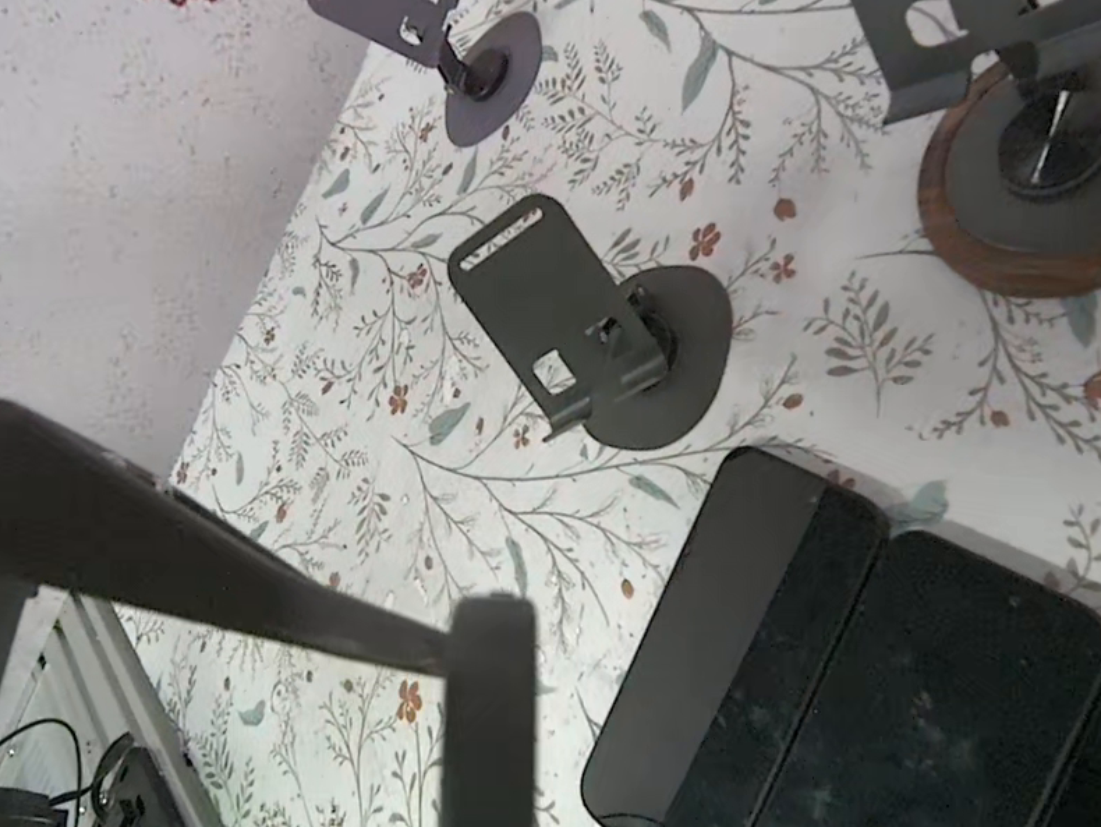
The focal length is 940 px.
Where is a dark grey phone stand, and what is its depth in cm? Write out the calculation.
Position in the image: (615, 352)
Edges: (449, 267), (716, 392)
Apparent span = √((716 - 449)² + (392 - 267)²) = 295 px
Real span ≈ 12.3 cm
Depth = focal length × real span / apparent span = 940 × 12.3 / 295 = 39.2 cm
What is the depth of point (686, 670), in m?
0.351
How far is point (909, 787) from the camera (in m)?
0.283
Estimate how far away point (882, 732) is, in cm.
29.3
